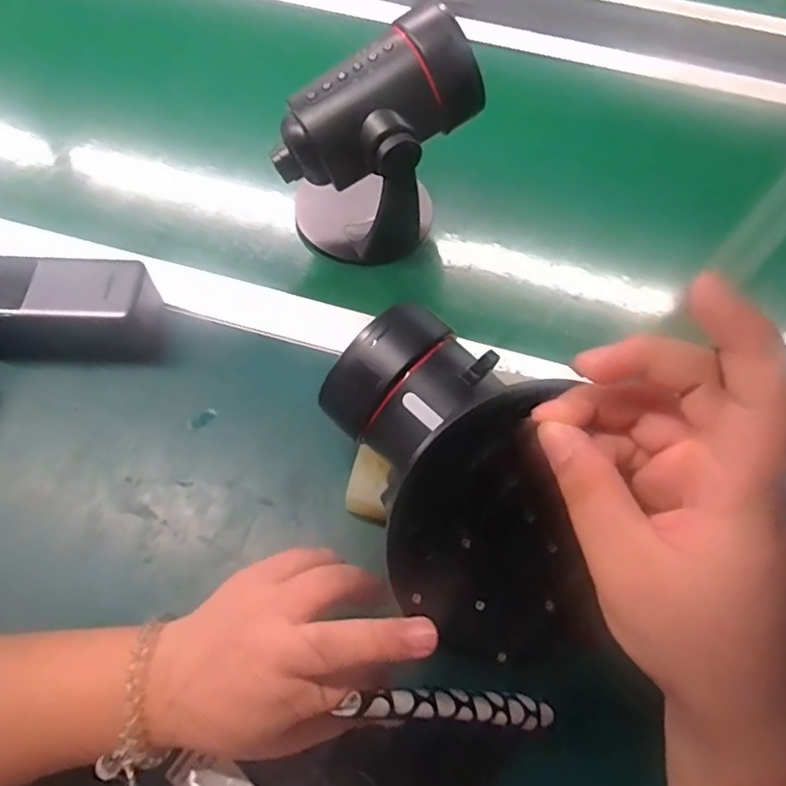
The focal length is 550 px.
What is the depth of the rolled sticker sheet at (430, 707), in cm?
26.0
